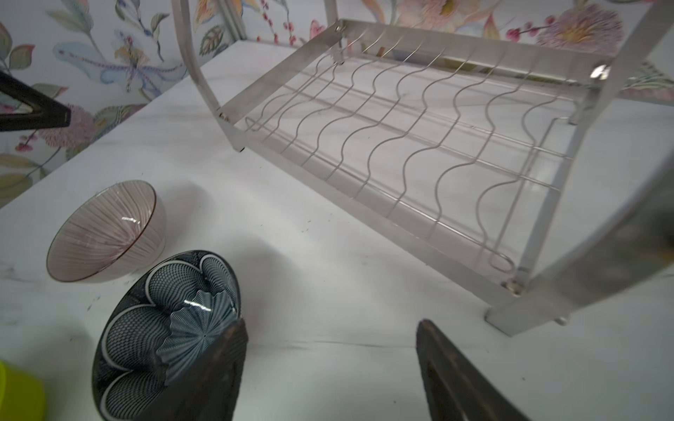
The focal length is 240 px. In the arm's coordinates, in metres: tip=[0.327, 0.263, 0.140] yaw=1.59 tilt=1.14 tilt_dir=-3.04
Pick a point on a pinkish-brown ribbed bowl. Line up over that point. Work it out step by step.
Pinkish-brown ribbed bowl: at (108, 240)
Where the gripper would land: (353, 364)
Gap right in the image ≈ -0.287 m
Gap up in the image ≈ 0.124 m
Image right, in the arm's axes = (cos(yaw), sin(yaw)) = (cos(1.59), sin(1.59)) = (-0.019, 1.000)
Image up, in the arm's axes = (-sin(yaw), cos(yaw)) = (-1.000, -0.019)
Move = gap right × image right + gap up × image up = -0.287 × (-0.019, 1.000) + 0.124 × (-1.000, -0.019) = (-0.119, -0.289) m
Goal = tip + move = (0.327, 0.263) + (-0.119, -0.289) = (0.208, -0.026) m
Distance to move = √((-0.119)² + (-0.289)²) = 0.313 m
Already lined up (within 0.02 m)? 0.313 ≥ 0.02, so no
